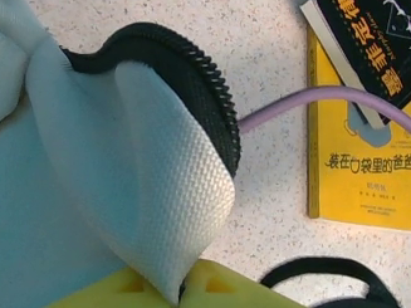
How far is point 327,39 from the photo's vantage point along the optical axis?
489mm

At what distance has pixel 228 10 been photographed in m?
0.458

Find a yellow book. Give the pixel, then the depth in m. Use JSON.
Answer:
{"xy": [371, 166], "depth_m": 0.504}

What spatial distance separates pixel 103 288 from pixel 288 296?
0.392 meters

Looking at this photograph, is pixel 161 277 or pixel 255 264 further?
pixel 255 264

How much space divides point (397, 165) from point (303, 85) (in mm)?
132

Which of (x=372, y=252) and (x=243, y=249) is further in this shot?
(x=372, y=252)

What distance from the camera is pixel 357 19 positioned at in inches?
20.01

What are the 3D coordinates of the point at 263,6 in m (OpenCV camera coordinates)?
(0.058, -0.147, 0.483)

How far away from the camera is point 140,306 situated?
0.075 meters

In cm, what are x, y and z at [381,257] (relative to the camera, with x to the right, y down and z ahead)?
(17.6, 10.3, 51.7)

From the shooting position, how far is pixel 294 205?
18.35 inches

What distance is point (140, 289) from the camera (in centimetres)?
8.0

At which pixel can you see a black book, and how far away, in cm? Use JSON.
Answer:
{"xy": [391, 29], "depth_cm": 53.7}

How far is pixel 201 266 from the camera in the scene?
0.291ft

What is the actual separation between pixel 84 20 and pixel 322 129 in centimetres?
24.6

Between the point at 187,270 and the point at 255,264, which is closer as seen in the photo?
the point at 187,270

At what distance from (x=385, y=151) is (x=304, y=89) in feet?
0.375

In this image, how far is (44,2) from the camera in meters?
0.361
